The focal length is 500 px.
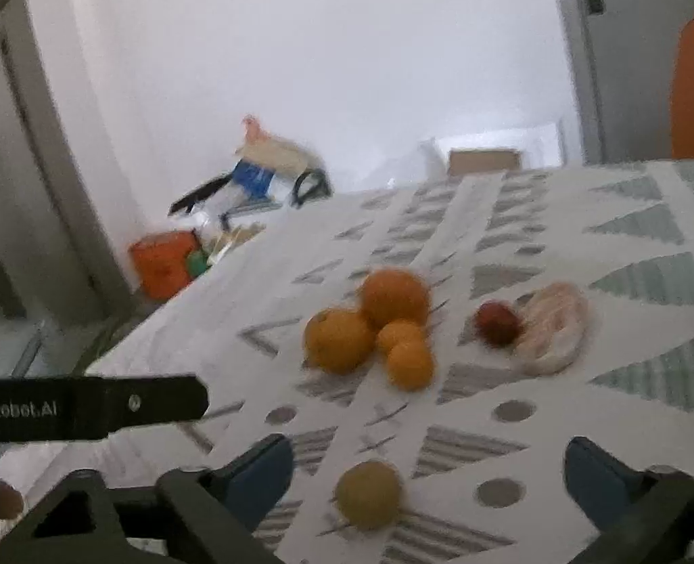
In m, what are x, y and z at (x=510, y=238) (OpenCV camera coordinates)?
(0.117, -0.032, 0.351)

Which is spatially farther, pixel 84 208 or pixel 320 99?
pixel 84 208

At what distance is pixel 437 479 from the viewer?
19.5 centimetres

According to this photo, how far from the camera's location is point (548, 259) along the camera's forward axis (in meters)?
0.31

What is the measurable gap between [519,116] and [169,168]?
164.9 centimetres

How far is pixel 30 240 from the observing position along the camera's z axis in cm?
261.5

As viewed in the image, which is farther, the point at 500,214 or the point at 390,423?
the point at 500,214

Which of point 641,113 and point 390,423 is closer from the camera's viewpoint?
point 390,423

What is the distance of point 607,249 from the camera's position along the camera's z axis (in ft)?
1.00

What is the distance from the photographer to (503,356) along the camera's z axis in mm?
252

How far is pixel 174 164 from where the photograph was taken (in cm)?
233.5

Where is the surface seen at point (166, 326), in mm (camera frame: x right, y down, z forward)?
(-162, 37, 429)

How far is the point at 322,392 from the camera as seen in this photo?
276 mm

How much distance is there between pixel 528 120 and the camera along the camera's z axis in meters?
1.56

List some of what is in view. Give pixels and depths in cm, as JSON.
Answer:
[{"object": "small yellow fruit", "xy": [368, 493], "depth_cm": 17.8}]

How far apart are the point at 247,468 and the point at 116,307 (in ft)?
9.75

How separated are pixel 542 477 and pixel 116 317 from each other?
9.494ft

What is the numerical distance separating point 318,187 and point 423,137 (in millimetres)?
465
